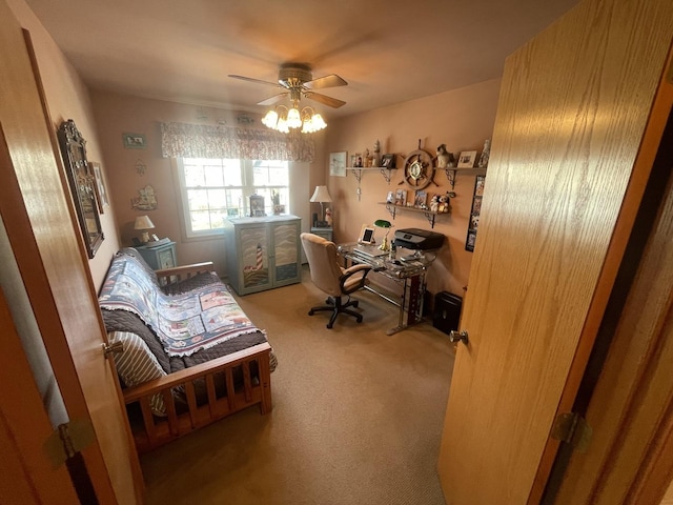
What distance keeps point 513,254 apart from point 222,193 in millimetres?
3728

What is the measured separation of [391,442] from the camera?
1.71m

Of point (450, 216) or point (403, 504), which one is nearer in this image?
point (403, 504)

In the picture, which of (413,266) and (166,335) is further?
(413,266)

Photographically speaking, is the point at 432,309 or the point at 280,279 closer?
the point at 432,309

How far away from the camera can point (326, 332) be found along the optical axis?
111 inches

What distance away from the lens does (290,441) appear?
5.54 feet

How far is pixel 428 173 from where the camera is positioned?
2.93 meters

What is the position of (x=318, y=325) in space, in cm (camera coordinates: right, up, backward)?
(-20, -78, -295)

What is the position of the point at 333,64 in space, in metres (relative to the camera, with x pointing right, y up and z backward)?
(-0.02, 1.38, -2.04)

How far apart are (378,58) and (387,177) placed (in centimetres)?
161

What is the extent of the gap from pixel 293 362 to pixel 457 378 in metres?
1.49

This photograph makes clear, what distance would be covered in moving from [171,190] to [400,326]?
3.15 m

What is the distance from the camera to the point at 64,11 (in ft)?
4.57

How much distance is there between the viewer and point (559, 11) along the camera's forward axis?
4.37 feet

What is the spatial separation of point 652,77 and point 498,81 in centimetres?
224

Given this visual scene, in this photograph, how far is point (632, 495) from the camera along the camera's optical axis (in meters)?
0.53

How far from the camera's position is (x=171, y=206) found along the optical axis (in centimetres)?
346

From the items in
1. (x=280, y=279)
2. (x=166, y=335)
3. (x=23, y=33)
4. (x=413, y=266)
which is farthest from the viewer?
(x=280, y=279)

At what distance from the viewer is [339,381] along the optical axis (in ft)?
7.17

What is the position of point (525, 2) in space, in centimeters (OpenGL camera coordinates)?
(87, 114, -127)

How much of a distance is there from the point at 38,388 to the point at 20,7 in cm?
175

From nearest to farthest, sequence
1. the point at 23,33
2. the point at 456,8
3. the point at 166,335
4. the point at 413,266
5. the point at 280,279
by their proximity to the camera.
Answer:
the point at 23,33 < the point at 456,8 < the point at 166,335 < the point at 413,266 < the point at 280,279
